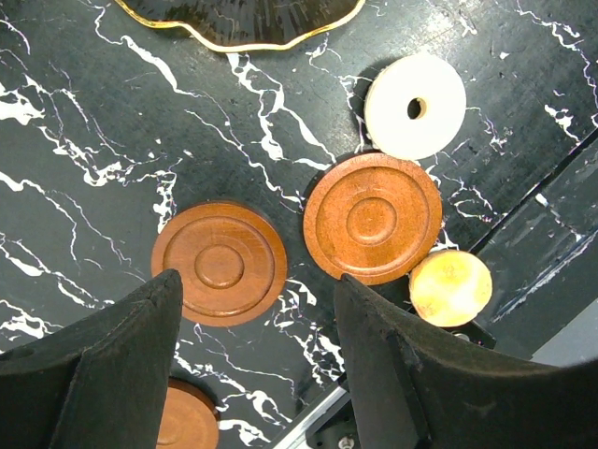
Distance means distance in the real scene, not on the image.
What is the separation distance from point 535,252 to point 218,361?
29.5cm

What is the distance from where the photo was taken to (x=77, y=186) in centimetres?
29.8

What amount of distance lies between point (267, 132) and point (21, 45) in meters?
0.182

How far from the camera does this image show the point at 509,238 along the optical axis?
1.171 feet

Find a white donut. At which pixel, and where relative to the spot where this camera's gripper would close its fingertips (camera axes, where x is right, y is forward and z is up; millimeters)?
[414,105], offset (97, 146, 103)

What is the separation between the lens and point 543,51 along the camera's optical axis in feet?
1.007

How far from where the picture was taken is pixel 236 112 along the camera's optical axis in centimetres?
29.5

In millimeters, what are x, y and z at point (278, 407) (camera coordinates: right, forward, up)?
(-20, 390, -178)

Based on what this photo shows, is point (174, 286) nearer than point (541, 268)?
Yes

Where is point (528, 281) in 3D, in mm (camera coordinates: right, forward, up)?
(201, 373, -50)

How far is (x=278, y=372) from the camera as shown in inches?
14.82

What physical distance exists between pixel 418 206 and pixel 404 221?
16 millimetres

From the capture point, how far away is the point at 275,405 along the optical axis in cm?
38.9

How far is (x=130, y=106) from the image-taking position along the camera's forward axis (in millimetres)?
284

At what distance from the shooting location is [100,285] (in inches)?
12.89

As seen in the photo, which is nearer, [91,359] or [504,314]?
[91,359]

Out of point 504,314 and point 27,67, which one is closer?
point 27,67

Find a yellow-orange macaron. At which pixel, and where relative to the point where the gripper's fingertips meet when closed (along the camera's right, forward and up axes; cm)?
(449,287), offset (13.1, 17.4, -3.0)

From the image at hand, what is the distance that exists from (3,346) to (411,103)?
1.305 ft
